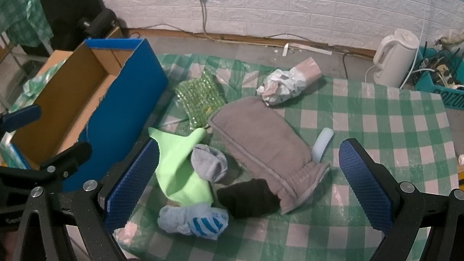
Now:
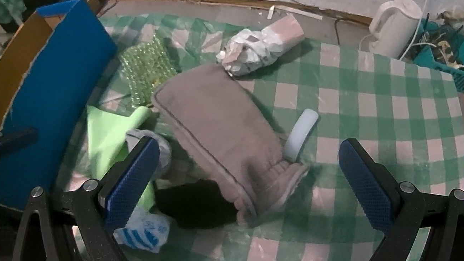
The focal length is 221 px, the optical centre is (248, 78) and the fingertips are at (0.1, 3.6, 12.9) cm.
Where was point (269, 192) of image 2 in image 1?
[304, 182]
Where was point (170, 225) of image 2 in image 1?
[228, 215]
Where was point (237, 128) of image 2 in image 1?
[278, 141]
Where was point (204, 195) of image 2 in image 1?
[256, 189]
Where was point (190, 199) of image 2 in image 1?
[246, 192]
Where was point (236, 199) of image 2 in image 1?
[280, 190]
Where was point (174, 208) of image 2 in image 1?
[232, 201]
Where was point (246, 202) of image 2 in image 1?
[288, 190]
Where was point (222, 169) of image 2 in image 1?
[270, 169]
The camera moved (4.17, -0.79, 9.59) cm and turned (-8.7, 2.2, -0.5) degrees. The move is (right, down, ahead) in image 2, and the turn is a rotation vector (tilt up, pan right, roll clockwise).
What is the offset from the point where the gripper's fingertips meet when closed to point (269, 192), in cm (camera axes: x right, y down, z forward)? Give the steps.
Same point in image 1: (304, 182)
Lens distortion: too large to triangulate
Depth ~ 17.3 cm
Right of the camera ~ 1.9 cm
Down from the camera ~ 9.9 cm
From the fingertips = (right, down, depth) - fingertips = (1.9, 9.9, 17.3) - (0.1, 3.6, 12.9) = (1.8, 6.3, 4.4) cm
Between the fingers? no
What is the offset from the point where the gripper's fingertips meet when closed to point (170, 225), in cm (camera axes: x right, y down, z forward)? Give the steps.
Same point in image 1: (228, 215)
Lens distortion: too large to triangulate
Depth ~ 19.3 cm
Right of the camera ~ -8.6 cm
Down from the camera ~ 16.4 cm
From the fingertips = (right, down, depth) - fingertips = (-8.6, 16.4, 19.3) - (0.1, 3.6, 12.9) = (-8.7, 12.8, 6.4) cm
Between the fingers? no
